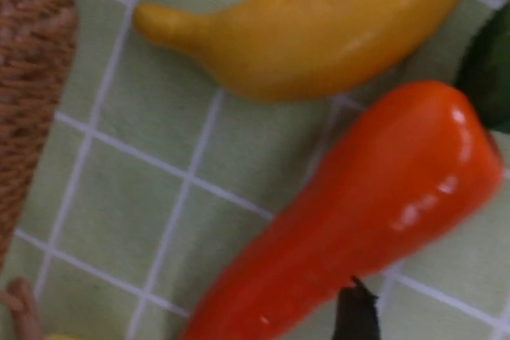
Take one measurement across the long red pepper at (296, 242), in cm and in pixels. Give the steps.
Real size ≈ 10.3 cm
Opposite edges: (195, 310), (479, 121)
Size in the image = √((479 − 195)² + (310 − 121)²) = 341 px
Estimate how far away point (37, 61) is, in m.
0.168
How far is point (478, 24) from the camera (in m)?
0.178
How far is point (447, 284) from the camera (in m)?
0.188
